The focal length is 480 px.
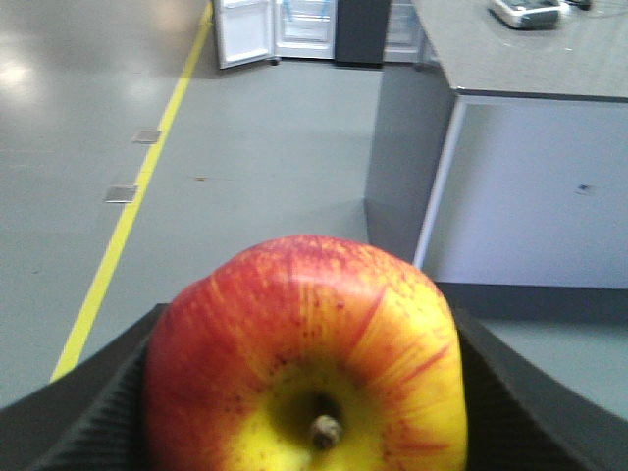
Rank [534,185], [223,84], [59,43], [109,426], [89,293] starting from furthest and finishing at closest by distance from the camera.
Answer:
[59,43], [223,84], [89,293], [534,185], [109,426]

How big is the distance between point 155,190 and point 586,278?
5.633 feet

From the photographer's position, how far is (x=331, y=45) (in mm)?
3050

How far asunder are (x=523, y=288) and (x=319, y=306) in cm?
185.9

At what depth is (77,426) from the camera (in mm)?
69

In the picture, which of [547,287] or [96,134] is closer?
[547,287]

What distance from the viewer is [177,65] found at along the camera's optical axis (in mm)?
2975

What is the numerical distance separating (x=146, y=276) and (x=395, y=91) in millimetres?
1062

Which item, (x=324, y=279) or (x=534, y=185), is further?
(x=534, y=185)

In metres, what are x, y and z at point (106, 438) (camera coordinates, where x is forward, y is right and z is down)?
(0.075, -0.032, 0.034)

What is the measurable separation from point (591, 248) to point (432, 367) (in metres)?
1.793

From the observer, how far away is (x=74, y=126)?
95.63 inches

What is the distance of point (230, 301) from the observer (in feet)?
0.290

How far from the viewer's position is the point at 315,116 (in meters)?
2.606

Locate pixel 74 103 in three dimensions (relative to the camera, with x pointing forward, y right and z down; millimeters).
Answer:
(2586, -1259, -615)

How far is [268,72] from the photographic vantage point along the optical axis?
9.697ft

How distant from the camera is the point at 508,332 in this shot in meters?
1.619

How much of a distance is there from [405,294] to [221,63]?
292.6cm

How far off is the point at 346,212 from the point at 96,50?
2.104 m

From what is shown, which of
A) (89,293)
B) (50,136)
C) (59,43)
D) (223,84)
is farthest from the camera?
(59,43)

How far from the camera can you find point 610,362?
1545 millimetres

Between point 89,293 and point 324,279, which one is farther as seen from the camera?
point 89,293

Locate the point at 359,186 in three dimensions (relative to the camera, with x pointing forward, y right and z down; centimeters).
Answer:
(216.4, 21.3, -14.6)
